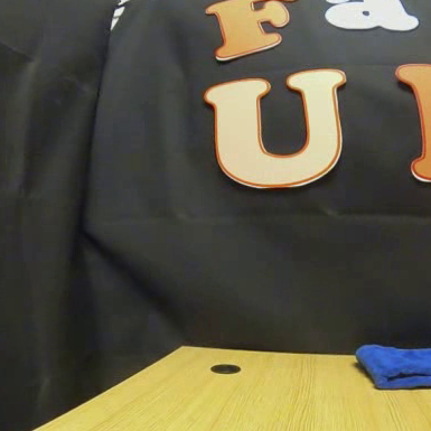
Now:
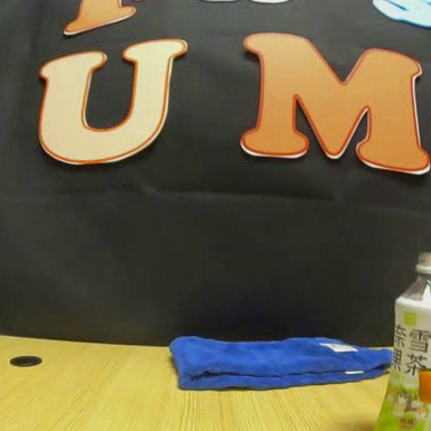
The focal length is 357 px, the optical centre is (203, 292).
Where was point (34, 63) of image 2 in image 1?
[193, 87]
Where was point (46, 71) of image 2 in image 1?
[210, 96]
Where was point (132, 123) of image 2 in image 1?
[311, 151]
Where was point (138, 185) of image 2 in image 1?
[320, 208]
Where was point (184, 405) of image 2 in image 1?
[387, 403]
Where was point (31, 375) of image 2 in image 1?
[239, 381]
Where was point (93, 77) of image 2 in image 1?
[261, 105]
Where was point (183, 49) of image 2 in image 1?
[342, 80]
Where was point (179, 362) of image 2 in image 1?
[371, 366]
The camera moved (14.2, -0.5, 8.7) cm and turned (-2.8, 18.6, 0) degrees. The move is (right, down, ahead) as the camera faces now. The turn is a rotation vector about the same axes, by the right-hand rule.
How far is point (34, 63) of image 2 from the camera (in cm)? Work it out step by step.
Match in image 1: (193, 87)
Lens distortion: too large to triangulate
Estimated depth ≈ 61.5 cm
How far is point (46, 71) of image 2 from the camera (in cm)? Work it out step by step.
Match in image 1: (210, 96)
Lens distortion: too large to triangulate
Estimated depth ≈ 61.7 cm
